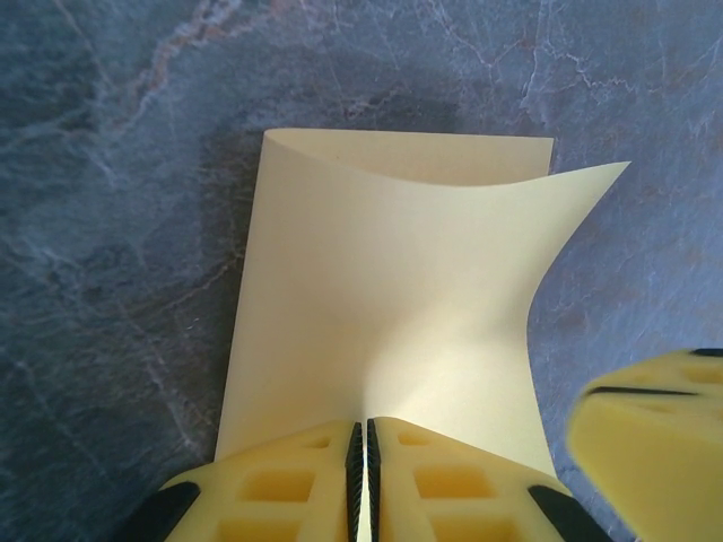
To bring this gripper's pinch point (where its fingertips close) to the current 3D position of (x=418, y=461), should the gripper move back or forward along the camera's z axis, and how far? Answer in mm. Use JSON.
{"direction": "back", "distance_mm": 23}

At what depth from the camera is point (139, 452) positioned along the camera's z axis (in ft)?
0.208

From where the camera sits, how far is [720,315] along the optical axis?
1.151 ft

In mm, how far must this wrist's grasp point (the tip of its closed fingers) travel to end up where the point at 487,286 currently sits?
46

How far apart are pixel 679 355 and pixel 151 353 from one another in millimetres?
126

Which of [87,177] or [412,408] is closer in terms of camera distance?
[87,177]

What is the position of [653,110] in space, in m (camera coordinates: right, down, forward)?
(0.104, -0.056, 0.153)

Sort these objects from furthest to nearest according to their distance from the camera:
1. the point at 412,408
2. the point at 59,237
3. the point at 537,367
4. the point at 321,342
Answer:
the point at 537,367 > the point at 412,408 > the point at 321,342 > the point at 59,237

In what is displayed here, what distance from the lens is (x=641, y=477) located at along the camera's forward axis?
0.289 feet

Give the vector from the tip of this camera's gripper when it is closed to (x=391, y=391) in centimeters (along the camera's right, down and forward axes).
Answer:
(0.6, -0.9, 0.1)

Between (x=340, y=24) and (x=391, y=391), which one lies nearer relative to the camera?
(x=340, y=24)

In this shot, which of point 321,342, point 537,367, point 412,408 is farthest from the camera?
point 537,367

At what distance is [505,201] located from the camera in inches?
4.12

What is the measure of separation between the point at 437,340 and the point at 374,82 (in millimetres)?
56

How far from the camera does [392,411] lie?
0.319 ft

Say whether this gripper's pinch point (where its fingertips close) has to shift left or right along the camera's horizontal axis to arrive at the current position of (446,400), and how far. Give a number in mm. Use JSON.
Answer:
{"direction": "right", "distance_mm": 21}

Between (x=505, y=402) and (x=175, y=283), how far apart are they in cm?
10.7

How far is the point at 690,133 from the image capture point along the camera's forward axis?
18.5cm

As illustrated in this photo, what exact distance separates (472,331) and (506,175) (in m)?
0.038

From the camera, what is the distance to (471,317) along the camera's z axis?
0.108m

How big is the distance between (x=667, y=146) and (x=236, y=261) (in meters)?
0.180

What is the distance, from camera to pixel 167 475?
6.7 cm

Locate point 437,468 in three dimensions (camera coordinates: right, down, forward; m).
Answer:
(0.013, 0.031, 0.070)

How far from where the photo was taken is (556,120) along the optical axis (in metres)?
0.113

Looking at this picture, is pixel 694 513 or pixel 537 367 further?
pixel 537 367

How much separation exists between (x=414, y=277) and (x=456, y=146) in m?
0.028

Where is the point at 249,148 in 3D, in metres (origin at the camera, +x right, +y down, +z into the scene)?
(-0.015, -0.017, 0.062)
